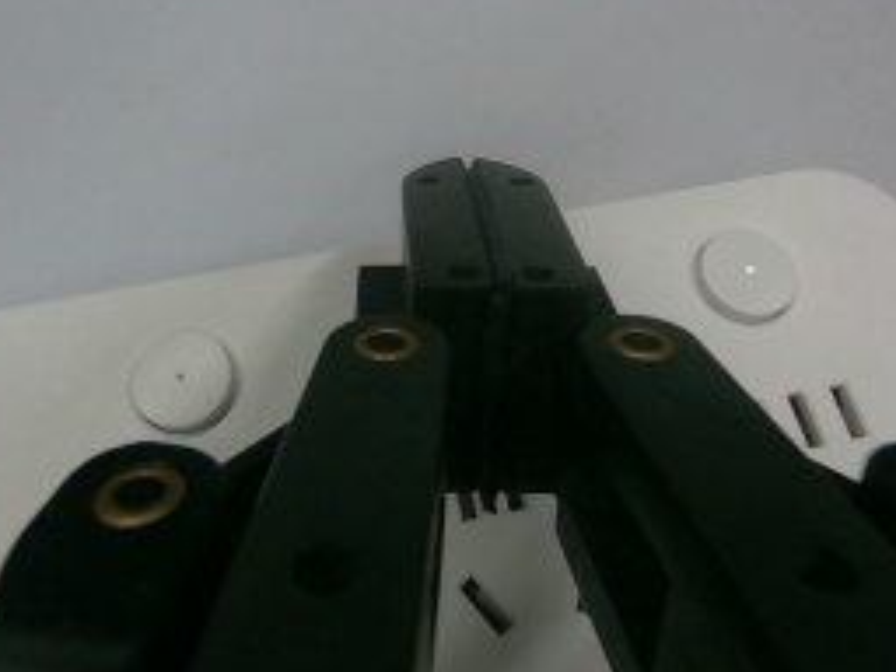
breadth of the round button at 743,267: 0.6 inches
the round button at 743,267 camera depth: 4.5 inches
